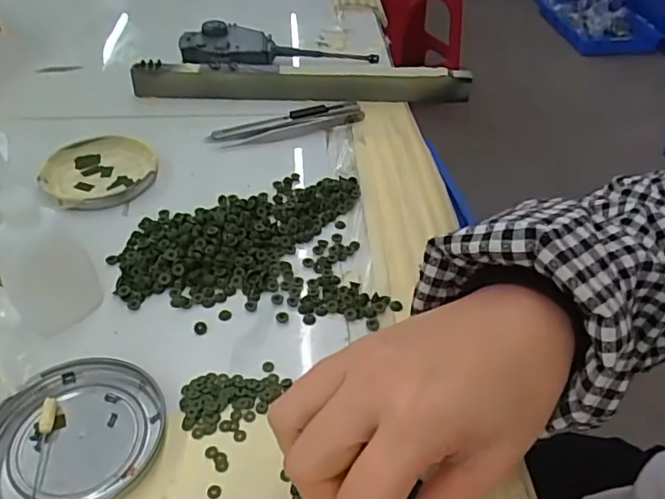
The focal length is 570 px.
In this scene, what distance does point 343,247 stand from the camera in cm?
36.6

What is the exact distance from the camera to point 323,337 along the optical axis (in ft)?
1.031

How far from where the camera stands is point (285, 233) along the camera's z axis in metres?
0.371

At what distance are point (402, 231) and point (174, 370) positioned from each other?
0.170 m

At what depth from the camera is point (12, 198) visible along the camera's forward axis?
0.273 metres

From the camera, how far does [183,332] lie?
0.315m

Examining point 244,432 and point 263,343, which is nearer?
point 244,432

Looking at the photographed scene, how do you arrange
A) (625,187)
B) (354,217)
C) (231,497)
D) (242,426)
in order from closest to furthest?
(231,497) → (242,426) → (625,187) → (354,217)

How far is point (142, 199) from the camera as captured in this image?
40.1 centimetres

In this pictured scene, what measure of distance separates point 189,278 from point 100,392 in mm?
83

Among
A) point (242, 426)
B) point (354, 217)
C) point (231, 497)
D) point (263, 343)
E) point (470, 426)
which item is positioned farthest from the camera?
point (354, 217)

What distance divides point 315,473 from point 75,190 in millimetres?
289

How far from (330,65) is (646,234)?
0.365 meters

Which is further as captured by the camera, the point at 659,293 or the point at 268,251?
the point at 268,251

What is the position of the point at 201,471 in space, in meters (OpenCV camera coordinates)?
(-0.059, 0.100, 0.257)

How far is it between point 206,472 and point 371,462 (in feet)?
0.315

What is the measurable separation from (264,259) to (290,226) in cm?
3.5

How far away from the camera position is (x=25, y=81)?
1.731 feet

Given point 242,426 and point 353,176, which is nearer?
point 242,426

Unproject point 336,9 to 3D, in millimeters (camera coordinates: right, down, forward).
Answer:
(5, -290, 689)

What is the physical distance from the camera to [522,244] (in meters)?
0.228

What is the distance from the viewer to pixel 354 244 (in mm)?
368

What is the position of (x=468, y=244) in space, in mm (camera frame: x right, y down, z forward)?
(59, -2, 244)
